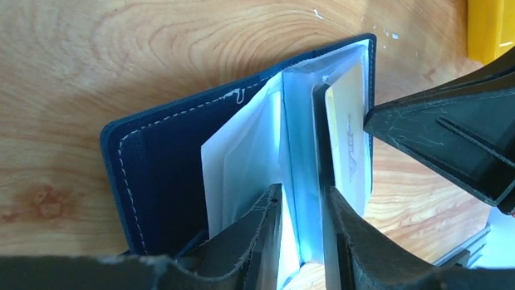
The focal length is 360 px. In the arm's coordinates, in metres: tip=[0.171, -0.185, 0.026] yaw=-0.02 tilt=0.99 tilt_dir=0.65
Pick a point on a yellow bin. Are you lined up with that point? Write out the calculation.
Yellow bin: at (512, 7)
Going straight down, the gripper lands at: (300, 190)
Error right in the image ≈ 0.217 m
Error up in the image ≈ 0.079 m
Image right, in the arm's axes = (cos(yaw), sin(yaw)) = (cos(-0.02), sin(-0.02)) = (1.000, -0.020)
Image up, in the arm's axes = (-sin(yaw), cos(yaw)) = (0.020, 1.000)
Move = error right × image right + error up × image up = 0.217 × (1.000, -0.020) + 0.079 × (0.020, 1.000) = (0.219, 0.075) m
Target = tip + move = (0.171, -0.185) + (0.219, 0.075) = (0.390, -0.110) m
Length of the move = √(0.219² + 0.075²) = 0.231 m
Lined up (within 0.02 m)? 0.231 ≥ 0.02, so no
